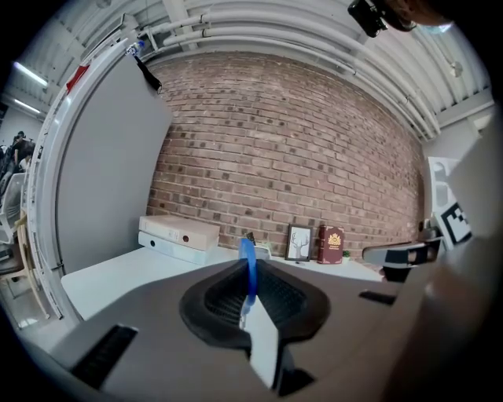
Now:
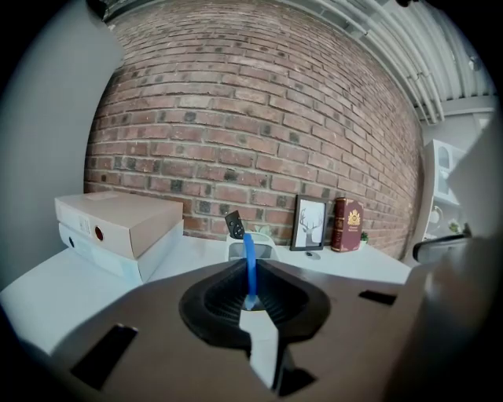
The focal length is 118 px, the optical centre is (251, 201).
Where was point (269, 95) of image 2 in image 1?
[272, 161]
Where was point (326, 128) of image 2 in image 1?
[311, 178]
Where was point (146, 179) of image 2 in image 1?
[197, 210]
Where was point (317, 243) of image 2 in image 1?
[304, 257]
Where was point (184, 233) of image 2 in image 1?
[218, 245]
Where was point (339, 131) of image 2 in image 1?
[322, 178]
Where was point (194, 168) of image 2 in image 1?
[228, 207]
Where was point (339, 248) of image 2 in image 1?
[321, 261]
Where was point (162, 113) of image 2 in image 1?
[207, 171]
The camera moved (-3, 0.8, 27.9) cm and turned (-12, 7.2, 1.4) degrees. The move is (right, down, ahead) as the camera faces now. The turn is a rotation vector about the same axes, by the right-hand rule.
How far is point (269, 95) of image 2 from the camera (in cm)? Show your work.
Match in image 1: (272, 161)
Lens distortion: too large to triangulate
Estimated depth ≈ 34.4 cm
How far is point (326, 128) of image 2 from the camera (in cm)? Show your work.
Match in image 1: (311, 178)
Lens distortion: too large to triangulate
Estimated depth ≈ 39.8 cm
